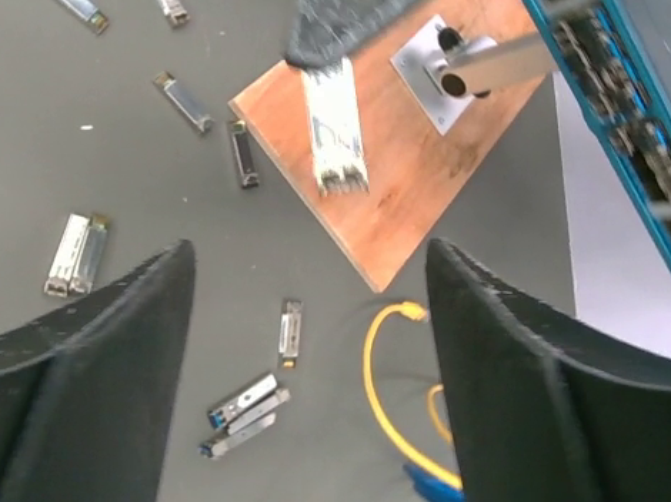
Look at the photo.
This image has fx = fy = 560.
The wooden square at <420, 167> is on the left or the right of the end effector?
right
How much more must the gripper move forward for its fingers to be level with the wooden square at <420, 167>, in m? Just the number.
0.294
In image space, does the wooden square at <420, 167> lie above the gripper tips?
yes
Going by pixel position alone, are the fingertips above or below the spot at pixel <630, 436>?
above
